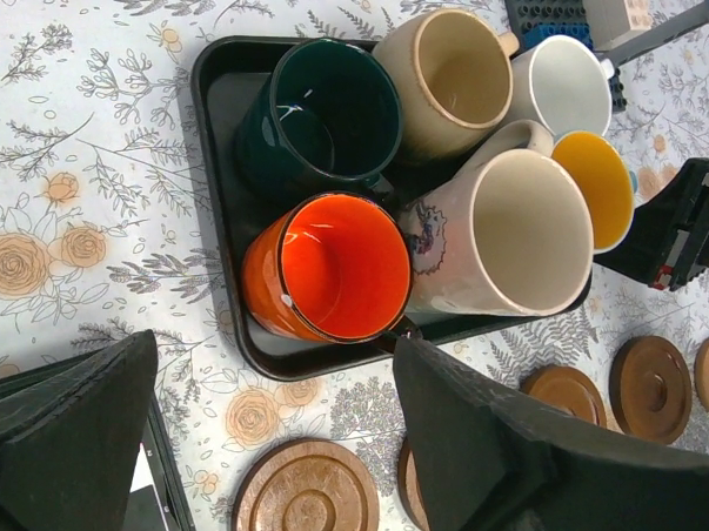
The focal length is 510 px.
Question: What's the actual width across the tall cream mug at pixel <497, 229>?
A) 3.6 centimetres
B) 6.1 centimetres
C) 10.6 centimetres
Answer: C

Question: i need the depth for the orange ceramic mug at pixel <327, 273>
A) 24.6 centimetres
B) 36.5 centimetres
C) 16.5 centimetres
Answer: B

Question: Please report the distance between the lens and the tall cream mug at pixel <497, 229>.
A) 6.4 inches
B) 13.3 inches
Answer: B

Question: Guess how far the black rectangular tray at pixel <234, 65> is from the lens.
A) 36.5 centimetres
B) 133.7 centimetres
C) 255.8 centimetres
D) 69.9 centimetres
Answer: A

